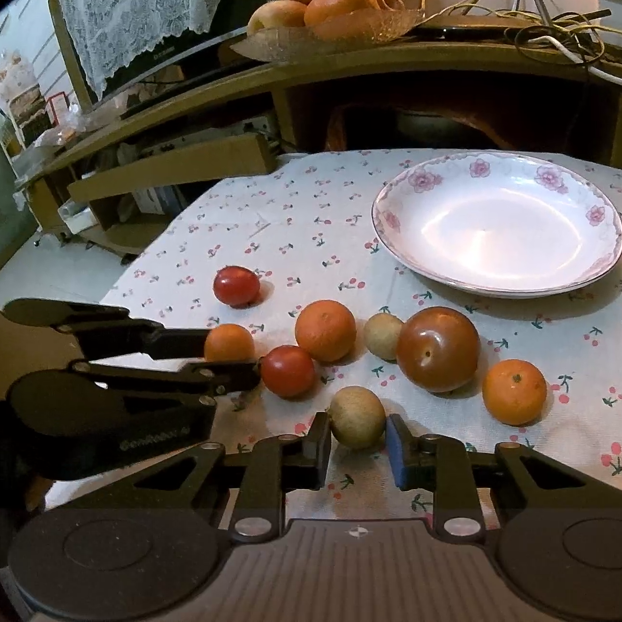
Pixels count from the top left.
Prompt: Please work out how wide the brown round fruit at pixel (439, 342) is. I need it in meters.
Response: Maybe 0.040 m.

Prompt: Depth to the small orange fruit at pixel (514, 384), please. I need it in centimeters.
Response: Maybe 15.0 cm.

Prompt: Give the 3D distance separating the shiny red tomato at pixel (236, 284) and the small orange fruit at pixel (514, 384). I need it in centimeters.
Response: About 19.2 cm.

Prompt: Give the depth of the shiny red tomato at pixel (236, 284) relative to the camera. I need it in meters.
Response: Approximately 0.243 m.

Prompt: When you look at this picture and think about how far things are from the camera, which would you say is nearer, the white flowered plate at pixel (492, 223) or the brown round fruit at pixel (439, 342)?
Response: The brown round fruit.

